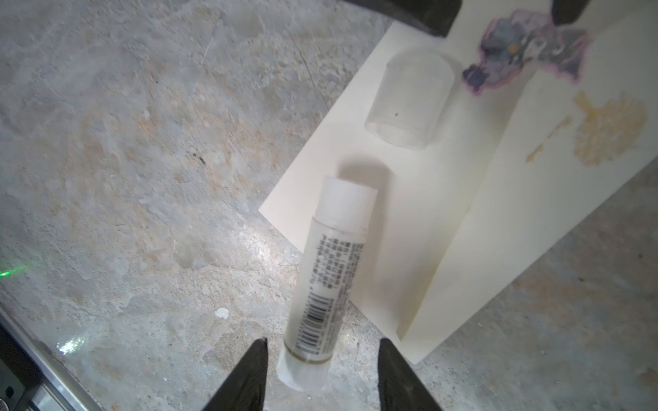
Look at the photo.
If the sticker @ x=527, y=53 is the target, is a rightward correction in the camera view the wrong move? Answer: no
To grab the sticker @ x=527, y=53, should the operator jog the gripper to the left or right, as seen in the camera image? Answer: right
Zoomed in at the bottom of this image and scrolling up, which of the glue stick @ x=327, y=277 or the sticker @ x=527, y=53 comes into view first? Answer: the glue stick
